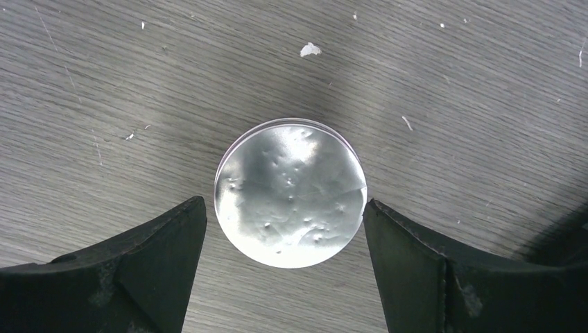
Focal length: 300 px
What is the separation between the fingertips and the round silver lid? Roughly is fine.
About 1 centimeter from the round silver lid.
